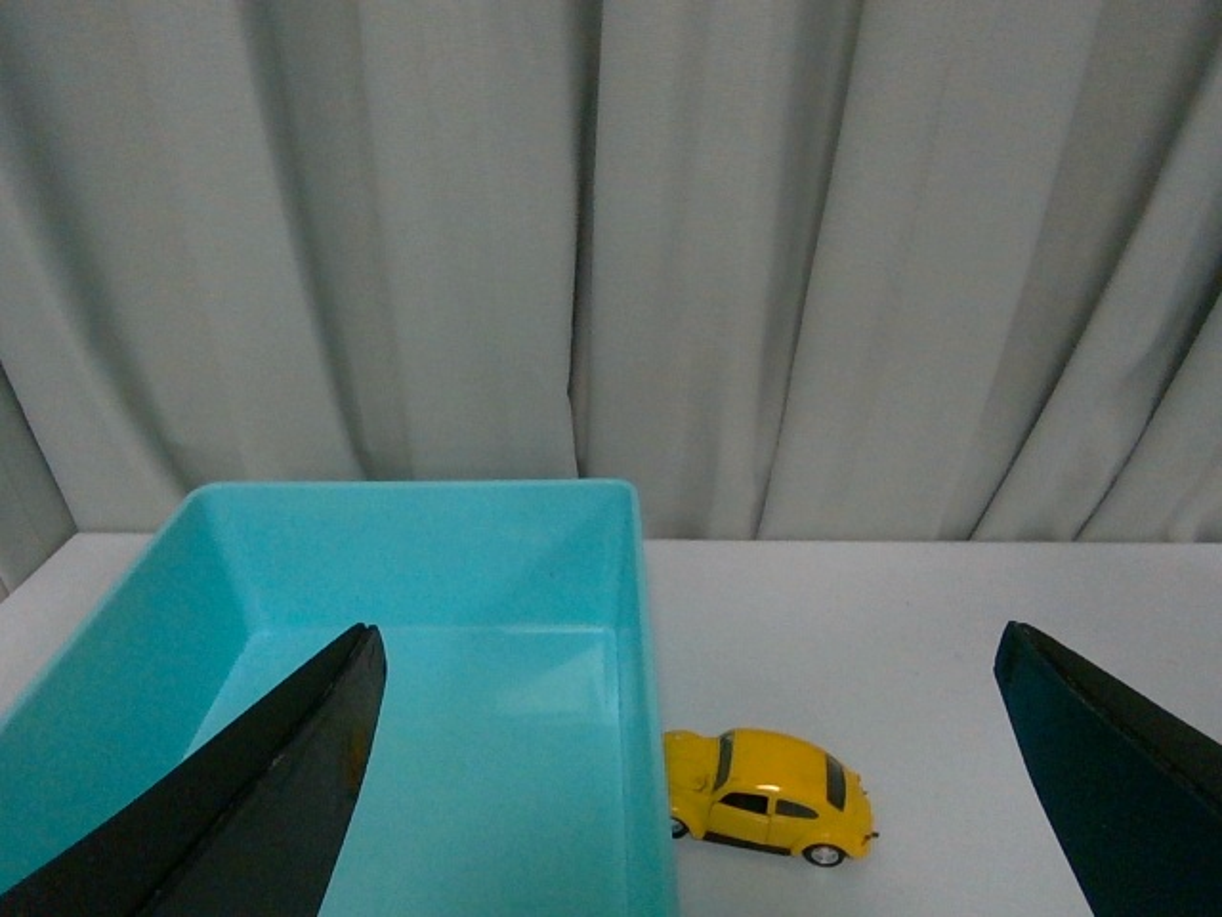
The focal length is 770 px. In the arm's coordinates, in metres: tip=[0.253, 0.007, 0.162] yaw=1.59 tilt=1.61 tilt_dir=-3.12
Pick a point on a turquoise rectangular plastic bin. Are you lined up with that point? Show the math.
Turquoise rectangular plastic bin: at (516, 791)
Where the gripper would land if it went straight down: below the picture
Offset right in the picture ≈ -0.048 m
Offset up in the picture ≈ 0.171 m
Picture right, in the arm's axes = (cos(yaw), sin(yaw)) = (cos(1.59), sin(1.59)) = (-0.019, 1.000)
Picture up, in the arm's axes = (-sin(yaw), cos(yaw)) = (-1.000, -0.019)
Move = offset right * picture right + offset up * picture up = -0.048 * (-0.019, 1.000) + 0.171 * (-1.000, -0.019) = (-0.170, -0.051) m
Goal = tip + move = (0.253, 0.007) + (-0.170, -0.051) = (0.083, -0.044) m
Distance to move = sqrt((-0.170)^2 + (-0.051)^2) = 0.177 m
Lined up (within 0.02 m)? 0.177 >= 0.02, so no
